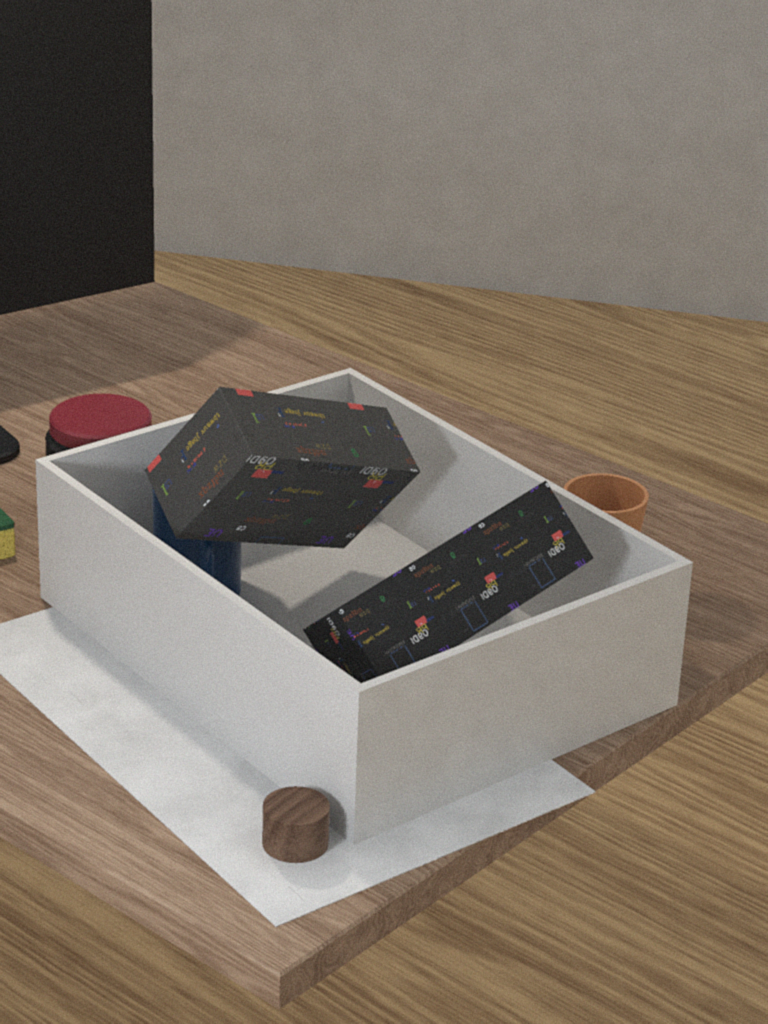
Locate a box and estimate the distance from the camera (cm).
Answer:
[453,589], 163.5 cm

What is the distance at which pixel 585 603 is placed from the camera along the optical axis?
1.626 m

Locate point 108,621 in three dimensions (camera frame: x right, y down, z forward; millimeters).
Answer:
(-205, 82, 1765)

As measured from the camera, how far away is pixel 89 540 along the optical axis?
1.755 meters

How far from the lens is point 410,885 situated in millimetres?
1537

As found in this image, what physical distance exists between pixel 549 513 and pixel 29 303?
2.037 feet

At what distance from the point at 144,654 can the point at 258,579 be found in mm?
169

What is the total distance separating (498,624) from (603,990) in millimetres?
892

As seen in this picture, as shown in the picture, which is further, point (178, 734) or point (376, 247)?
point (376, 247)

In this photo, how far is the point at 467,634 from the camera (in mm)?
1630

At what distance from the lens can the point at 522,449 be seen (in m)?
2.107

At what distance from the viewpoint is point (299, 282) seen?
434.4 cm

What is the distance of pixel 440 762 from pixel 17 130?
0.734 m

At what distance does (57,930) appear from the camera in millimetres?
2649

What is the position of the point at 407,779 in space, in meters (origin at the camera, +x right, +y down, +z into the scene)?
(0.016, 0.178, 1.580)

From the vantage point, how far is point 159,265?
4.393 metres

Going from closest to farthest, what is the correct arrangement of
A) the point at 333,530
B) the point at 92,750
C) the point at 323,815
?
the point at 323,815 < the point at 92,750 < the point at 333,530

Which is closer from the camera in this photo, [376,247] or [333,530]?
[333,530]
